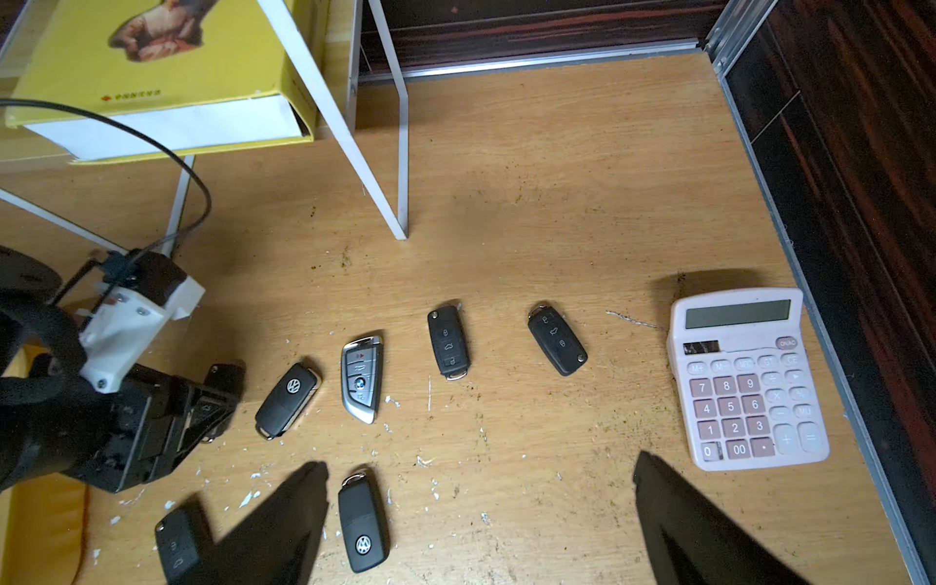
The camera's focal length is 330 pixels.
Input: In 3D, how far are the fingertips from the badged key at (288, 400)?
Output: roughly 289 millimetres
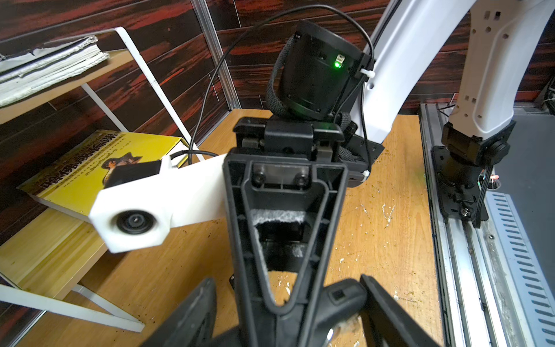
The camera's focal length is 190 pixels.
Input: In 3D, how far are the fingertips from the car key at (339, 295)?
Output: roughly 28 millimetres
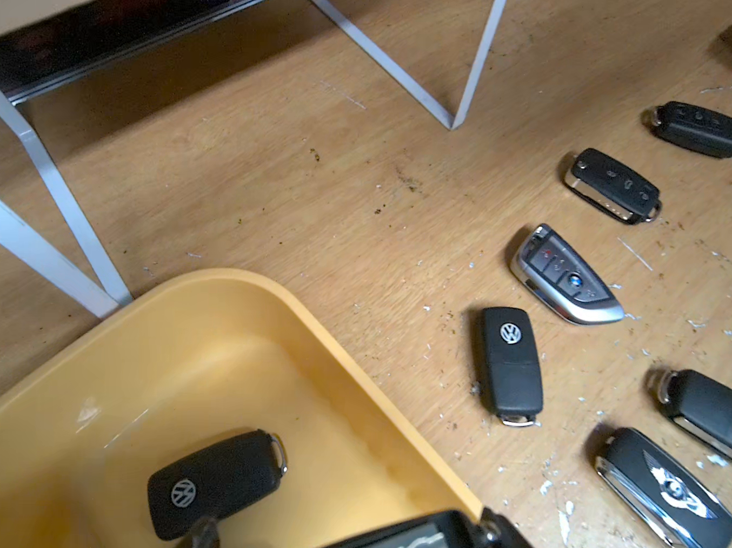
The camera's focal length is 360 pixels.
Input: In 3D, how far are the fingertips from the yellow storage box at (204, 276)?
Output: roughly 128 millimetres
